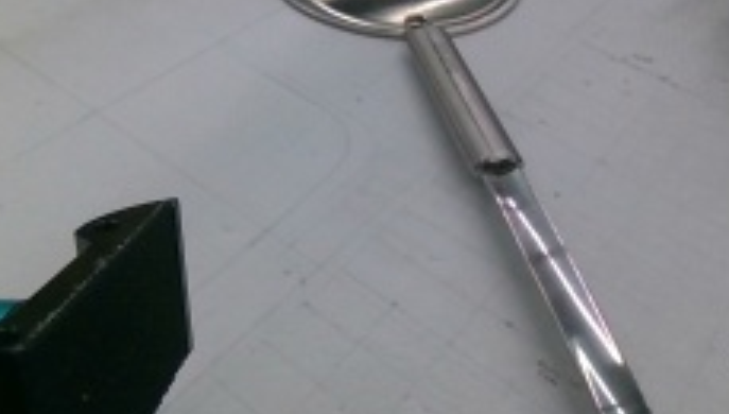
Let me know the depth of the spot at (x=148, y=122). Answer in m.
0.296 m
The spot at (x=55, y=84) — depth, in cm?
31.0 cm
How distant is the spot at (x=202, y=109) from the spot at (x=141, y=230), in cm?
22.6 cm
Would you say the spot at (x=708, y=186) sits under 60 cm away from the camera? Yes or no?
yes
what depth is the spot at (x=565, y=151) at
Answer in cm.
30.1 cm
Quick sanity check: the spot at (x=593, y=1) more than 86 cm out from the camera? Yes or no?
no
